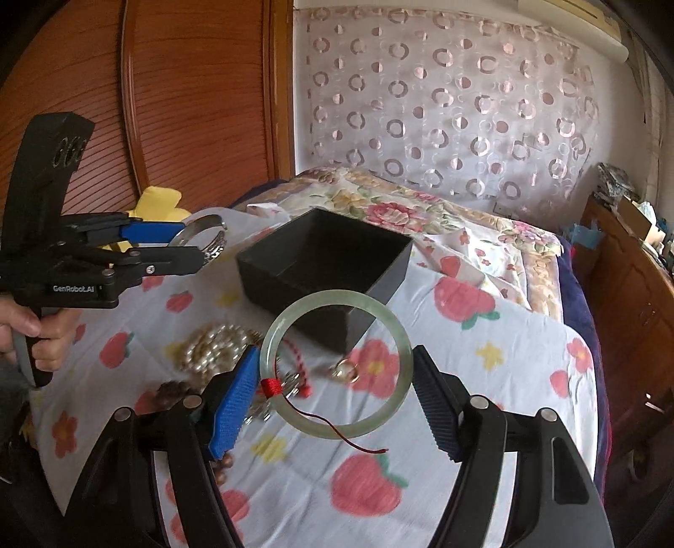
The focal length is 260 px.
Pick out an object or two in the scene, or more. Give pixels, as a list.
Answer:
- pearl strand [219,344]
- jade bangle [337,364]

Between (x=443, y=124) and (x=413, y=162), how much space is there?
39.5 centimetres

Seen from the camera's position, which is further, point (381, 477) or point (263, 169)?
point (263, 169)

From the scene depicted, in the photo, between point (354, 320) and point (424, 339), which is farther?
point (424, 339)

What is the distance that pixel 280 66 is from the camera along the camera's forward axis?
149.3cm

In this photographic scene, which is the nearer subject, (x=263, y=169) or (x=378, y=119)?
(x=263, y=169)

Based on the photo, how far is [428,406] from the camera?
8.9 cm

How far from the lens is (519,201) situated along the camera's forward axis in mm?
1504

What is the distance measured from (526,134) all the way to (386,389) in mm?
1969

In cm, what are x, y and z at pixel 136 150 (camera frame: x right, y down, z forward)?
(-65.3, -44.0, 57.7)

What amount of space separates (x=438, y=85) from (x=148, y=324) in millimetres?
2016

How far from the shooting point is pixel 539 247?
0.84m

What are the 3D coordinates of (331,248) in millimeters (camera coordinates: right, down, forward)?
(-5, -43, 313)

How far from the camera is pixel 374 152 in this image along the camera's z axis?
1.86 meters

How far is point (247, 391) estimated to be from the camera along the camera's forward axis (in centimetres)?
9.4

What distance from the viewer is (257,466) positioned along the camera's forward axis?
5.59 inches

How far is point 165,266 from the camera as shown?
134 mm

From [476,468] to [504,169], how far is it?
2027 mm
